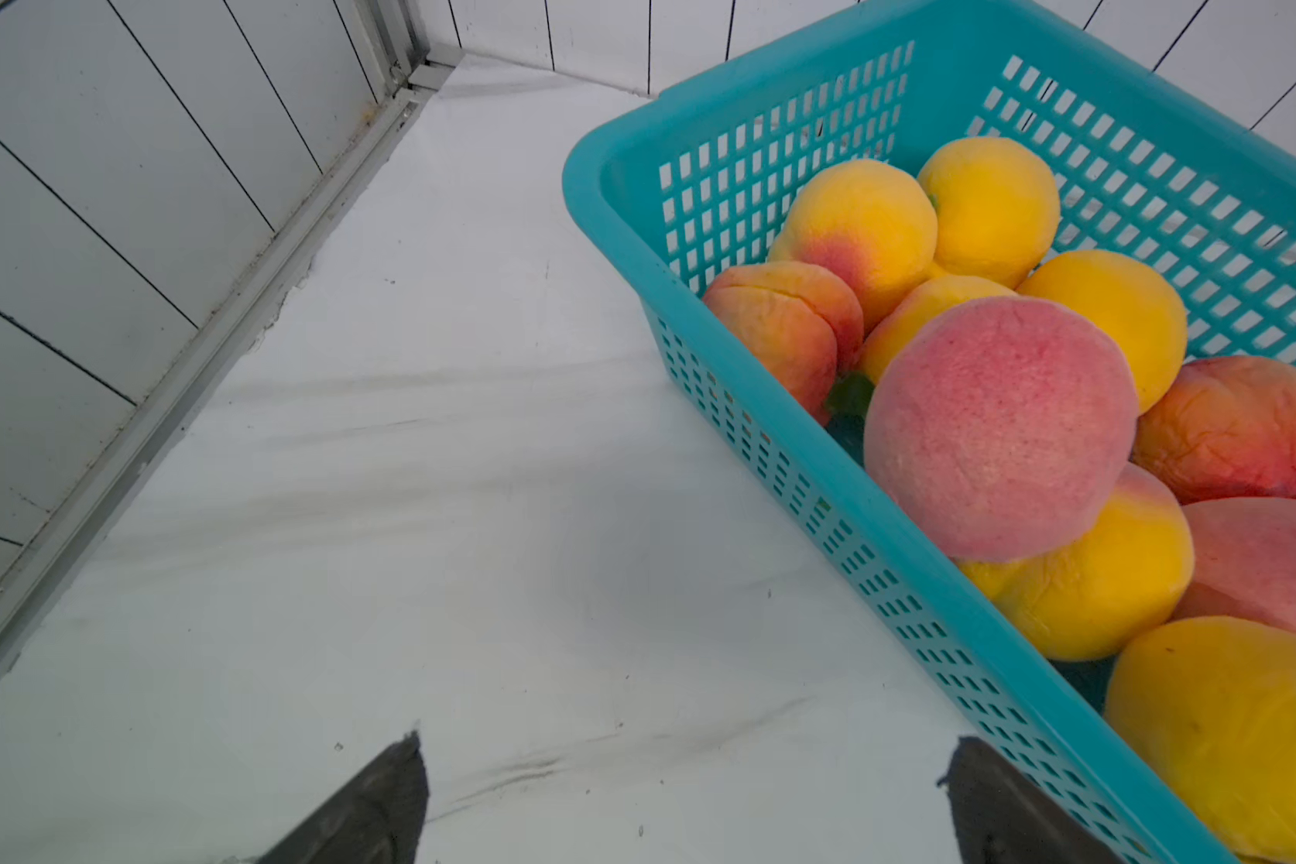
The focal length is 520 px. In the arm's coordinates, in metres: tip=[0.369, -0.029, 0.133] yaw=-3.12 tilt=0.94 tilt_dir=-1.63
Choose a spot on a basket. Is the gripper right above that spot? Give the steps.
Basket: pixel (759, 87)
Going straight down, the gripper lands at: (641, 755)
Error right in the picture ~ 0.038 m
Error up in the picture ~ 0.234 m
Picture right, in the arm's axes = (cos(yaw), sin(yaw)) = (cos(-3.12), sin(-3.12)) = (-1.000, -0.022)
Picture up, in the arm's axes = (-sin(yaw), cos(yaw)) = (0.022, -1.000)
Move = error right * picture right + error up * picture up = 0.038 * (-1.000, -0.022) + 0.234 * (0.022, -1.000) = (-0.033, -0.235) m
New position = tip + move = (0.369, -0.029) + (-0.033, -0.235) = (0.336, -0.264) m
Distance to move = sqrt((-0.033)**2 + (-0.235)**2) = 0.237 m
Lined up (within 0.02 m)? 0.237 >= 0.02, so no
